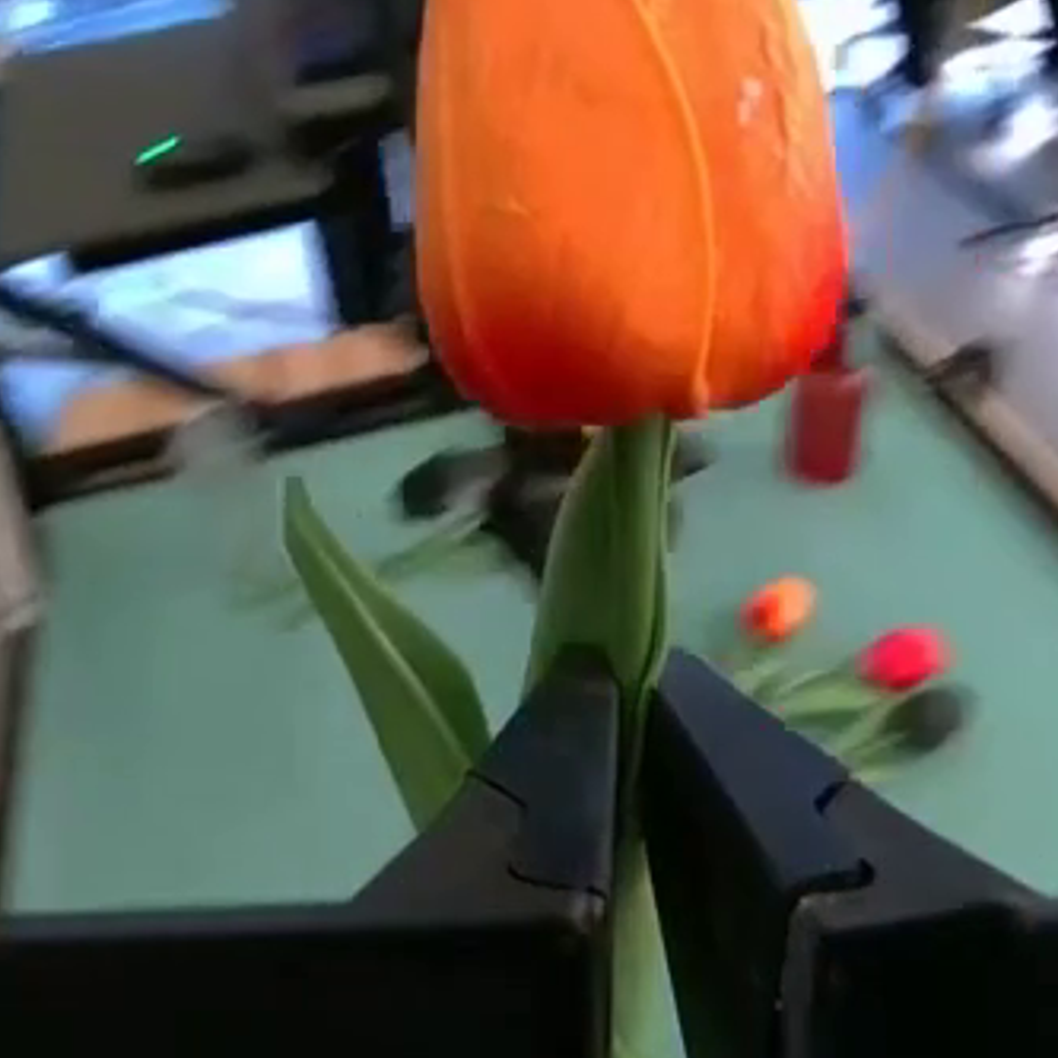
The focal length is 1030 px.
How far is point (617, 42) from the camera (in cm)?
8.4
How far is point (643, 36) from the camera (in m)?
0.084
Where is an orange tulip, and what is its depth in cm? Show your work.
Position in the image: (633, 249)
Opposite edges: (417, 184), (837, 184)
Apparent size = 837 - 417 = 420 px
True size ≈ 3.7 cm
Distance = focal length · true size / apparent size = 1030 · 3.7 / 420 = 9.1 cm
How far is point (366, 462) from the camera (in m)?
0.842
